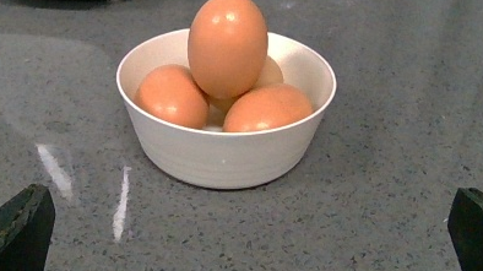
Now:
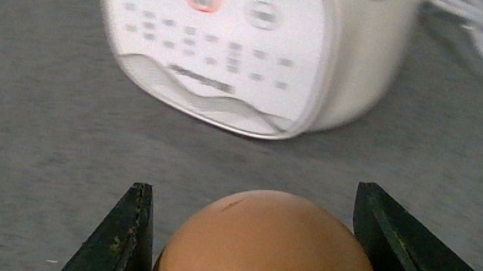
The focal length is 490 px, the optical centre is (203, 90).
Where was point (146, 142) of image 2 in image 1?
out of view
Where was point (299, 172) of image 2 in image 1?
[113, 18]
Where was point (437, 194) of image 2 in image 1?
hidden
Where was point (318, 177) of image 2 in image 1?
[126, 18]
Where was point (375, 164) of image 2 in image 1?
[166, 9]
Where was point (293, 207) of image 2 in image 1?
moved
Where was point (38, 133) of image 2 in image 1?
out of view
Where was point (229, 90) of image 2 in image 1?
out of view
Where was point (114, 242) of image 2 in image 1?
on the gripper
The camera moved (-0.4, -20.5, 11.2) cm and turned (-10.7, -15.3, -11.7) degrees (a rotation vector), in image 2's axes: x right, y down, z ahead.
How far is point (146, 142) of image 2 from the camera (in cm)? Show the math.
In image 1: out of view, so can't triangulate
Estimated depth ≈ 33.7 cm
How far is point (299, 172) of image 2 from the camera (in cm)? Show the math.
In image 1: (113, 18)
Lens distortion: small
Without the rotation = (113, 18) rotated by (10.7, 15.3, 11.7) degrees = (270, -82)
Disparity in y = -82 − 172 = -254 px
Pixels from centre = -82 − 90 = -172 px
Depth = (focal length × move down − pixels from centre × move ahead) ÷ disparity = (490 × (-20.5) − (-172) × 11.2) ÷ (-254) = (-10045 − (-1926.4)) ÷ (-254) = -8118.6 ÷ (-254) = 32.0 cm
